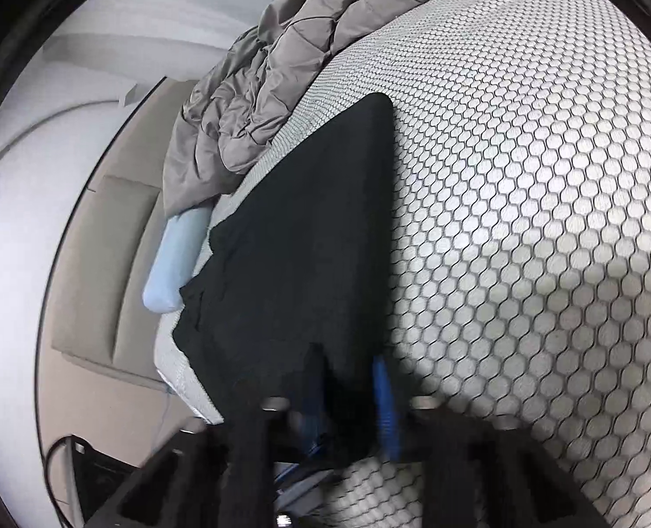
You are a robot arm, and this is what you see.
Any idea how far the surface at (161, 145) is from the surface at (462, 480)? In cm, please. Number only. 191.2
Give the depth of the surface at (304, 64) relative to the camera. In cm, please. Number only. 45.5
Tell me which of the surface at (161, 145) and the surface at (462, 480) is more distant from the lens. surface at (161, 145)
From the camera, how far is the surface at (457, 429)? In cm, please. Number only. 6.0
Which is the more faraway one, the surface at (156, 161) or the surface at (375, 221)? surface at (156, 161)
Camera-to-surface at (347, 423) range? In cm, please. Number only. 10.4
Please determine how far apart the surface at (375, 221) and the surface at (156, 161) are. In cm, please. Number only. 171.0
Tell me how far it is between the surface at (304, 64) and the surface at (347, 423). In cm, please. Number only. 60.9
